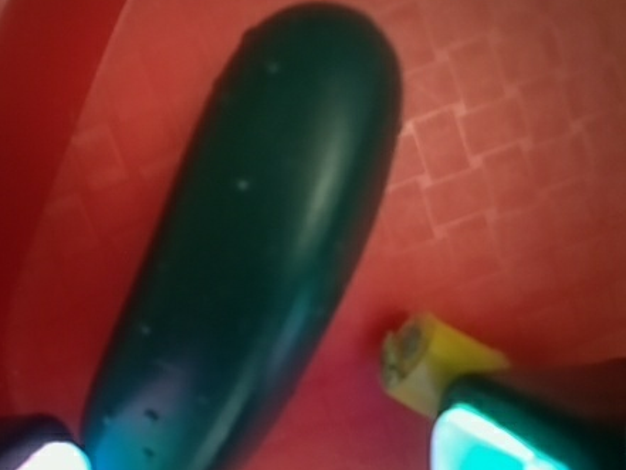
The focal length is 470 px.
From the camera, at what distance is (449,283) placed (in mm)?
89

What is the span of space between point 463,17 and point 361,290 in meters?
0.052

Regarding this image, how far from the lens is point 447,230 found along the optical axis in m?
0.089

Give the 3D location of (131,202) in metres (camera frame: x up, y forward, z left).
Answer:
(0.006, 0.086, 0.034)

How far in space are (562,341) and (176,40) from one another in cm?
9.1

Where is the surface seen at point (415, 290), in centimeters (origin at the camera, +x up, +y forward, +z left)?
(-1.0, 8.9, -1.9)

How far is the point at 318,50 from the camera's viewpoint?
68 millimetres

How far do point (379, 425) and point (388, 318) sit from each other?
22mm

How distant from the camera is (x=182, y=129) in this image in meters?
0.085

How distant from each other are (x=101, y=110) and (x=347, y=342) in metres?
0.063

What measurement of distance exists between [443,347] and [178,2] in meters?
0.076

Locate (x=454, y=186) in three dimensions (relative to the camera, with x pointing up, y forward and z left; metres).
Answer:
(0.009, 0.088, -0.026)

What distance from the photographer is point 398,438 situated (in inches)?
3.56

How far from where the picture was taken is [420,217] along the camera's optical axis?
0.290ft

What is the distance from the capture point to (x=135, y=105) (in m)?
0.084

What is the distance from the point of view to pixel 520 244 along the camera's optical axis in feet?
0.294

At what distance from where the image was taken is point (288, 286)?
0.070 m
